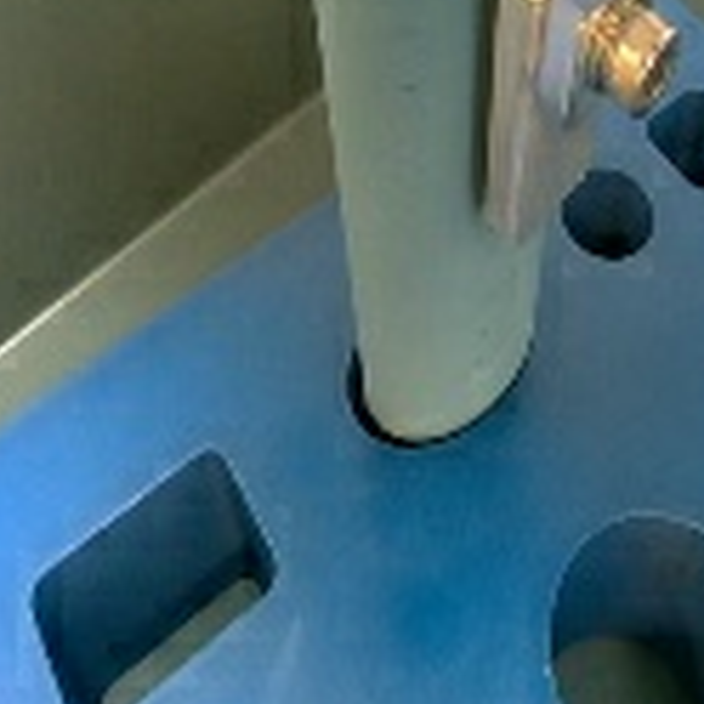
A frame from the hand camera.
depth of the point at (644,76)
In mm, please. 103 millimeters.
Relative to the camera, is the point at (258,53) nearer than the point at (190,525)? No.
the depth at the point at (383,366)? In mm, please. 170 millimeters.
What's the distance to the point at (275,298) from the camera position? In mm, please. 206 millimeters.
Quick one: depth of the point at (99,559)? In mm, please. 189 millimeters.
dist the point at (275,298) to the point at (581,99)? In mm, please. 106 millimeters.
